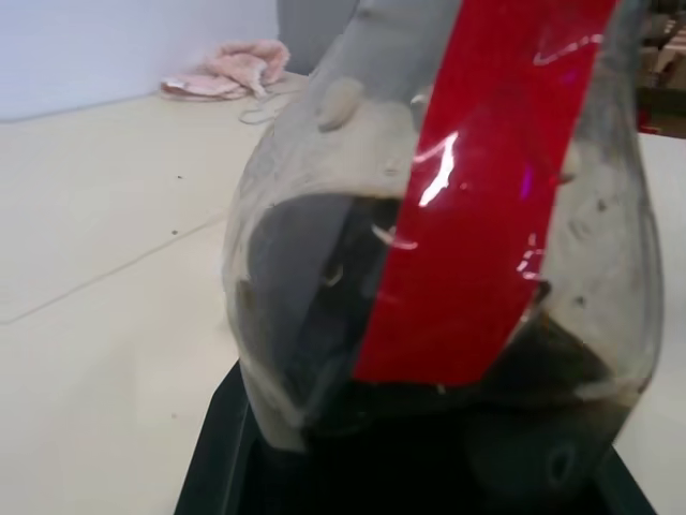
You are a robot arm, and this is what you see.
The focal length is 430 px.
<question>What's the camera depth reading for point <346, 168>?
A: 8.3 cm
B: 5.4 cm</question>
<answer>A</answer>
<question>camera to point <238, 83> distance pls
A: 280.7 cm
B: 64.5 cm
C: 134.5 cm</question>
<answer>B</answer>
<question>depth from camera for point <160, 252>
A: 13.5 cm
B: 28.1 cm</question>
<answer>B</answer>
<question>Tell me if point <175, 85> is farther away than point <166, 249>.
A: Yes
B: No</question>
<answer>A</answer>
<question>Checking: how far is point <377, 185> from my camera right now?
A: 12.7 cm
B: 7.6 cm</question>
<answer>B</answer>
